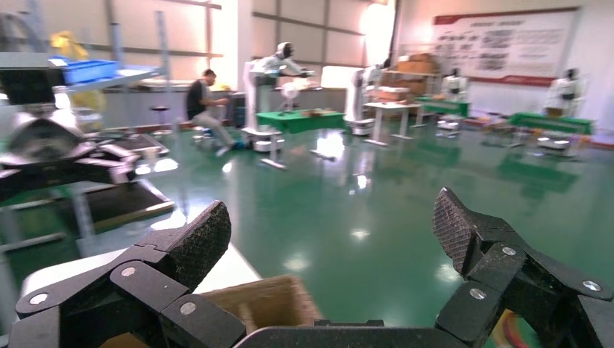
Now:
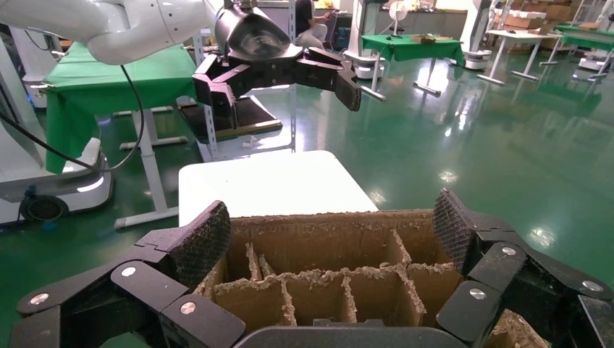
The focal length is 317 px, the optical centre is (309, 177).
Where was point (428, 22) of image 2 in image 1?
[318, 99]
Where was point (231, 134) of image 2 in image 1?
[113, 224]
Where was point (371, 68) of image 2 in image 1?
[270, 141]
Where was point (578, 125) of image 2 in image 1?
[452, 173]
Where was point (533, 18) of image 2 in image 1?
[399, 92]
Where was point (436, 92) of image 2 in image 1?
[331, 158]
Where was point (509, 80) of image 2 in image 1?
[391, 142]
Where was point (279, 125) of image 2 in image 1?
[171, 207]
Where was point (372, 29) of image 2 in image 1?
[266, 107]
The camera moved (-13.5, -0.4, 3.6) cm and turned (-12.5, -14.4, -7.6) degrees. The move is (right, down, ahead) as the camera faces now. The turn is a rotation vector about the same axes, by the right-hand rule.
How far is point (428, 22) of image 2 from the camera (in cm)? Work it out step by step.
Match in image 1: (318, 99)
Lens distortion: small
With the camera's turn undone = (318, 99) rotated by (12.5, 14.4, 7.6) degrees = (421, 22)
Parallax in x = 421 - 428 = -7 px, too small to triangulate
Depth by eye ≈ 619.6 cm
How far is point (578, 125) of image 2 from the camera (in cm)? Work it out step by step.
Match in image 1: (452, 173)
Lens distortion: small
With the camera's turn undone = (452, 173) rotated by (12.5, 14.4, 7.6) degrees = (572, 125)
Parallax in x = 572 - 578 = -6 px, too small to triangulate
Depth by eye ≈ 328.8 cm
